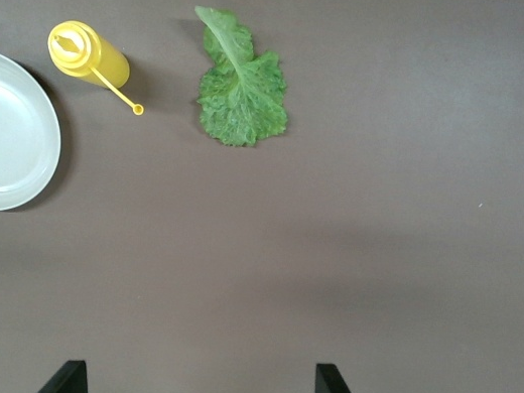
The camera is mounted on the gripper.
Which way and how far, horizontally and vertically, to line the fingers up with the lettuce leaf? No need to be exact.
right 3 cm and up 19 cm

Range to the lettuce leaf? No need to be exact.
around 48 cm

